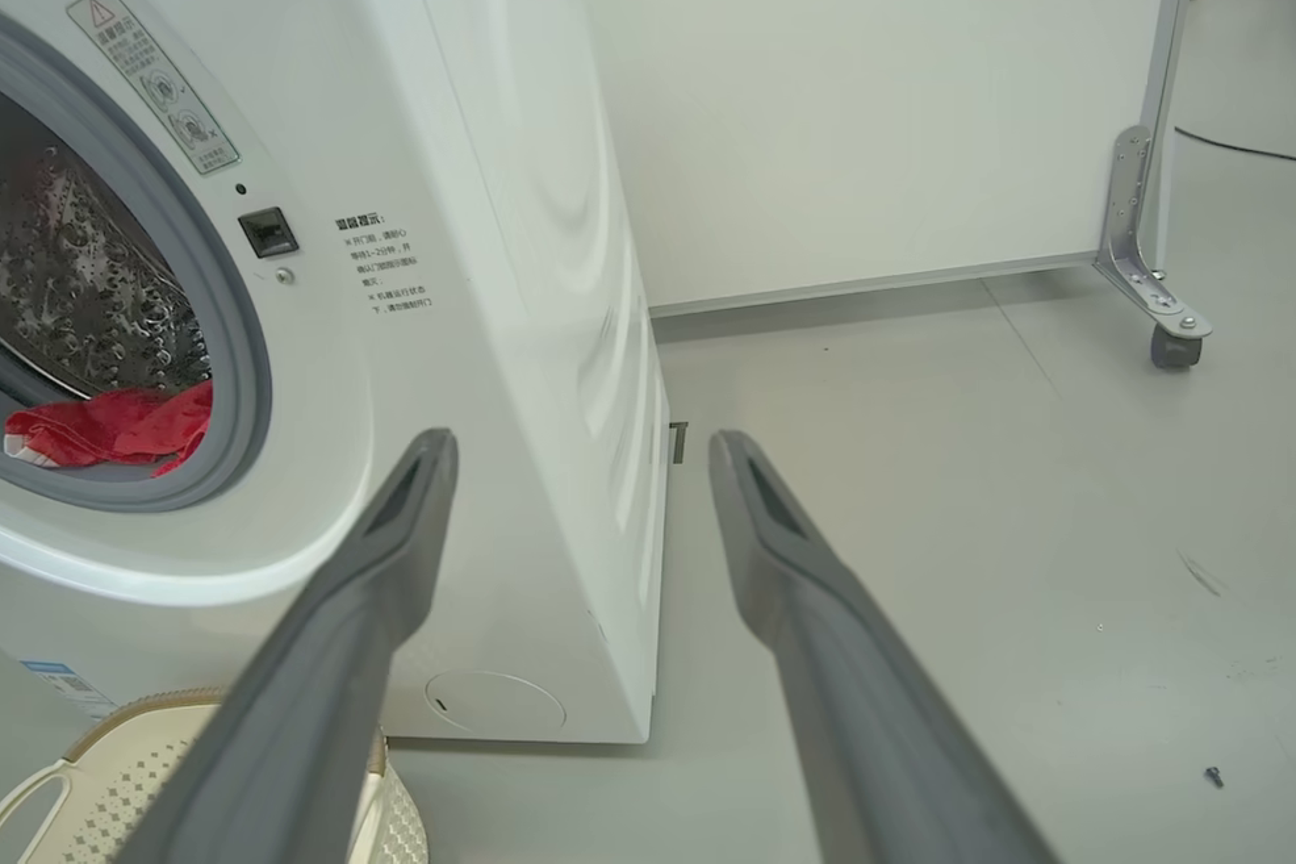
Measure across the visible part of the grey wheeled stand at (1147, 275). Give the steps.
True size ≈ 24.2 cm
Edge pixels: (1113, 162), (1175, 368)
Size in the image = √((1175 − 1113)² + (368 − 162)²) = 215 px
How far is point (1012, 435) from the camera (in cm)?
67.2
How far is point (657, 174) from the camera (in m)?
0.811
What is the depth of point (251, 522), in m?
0.415
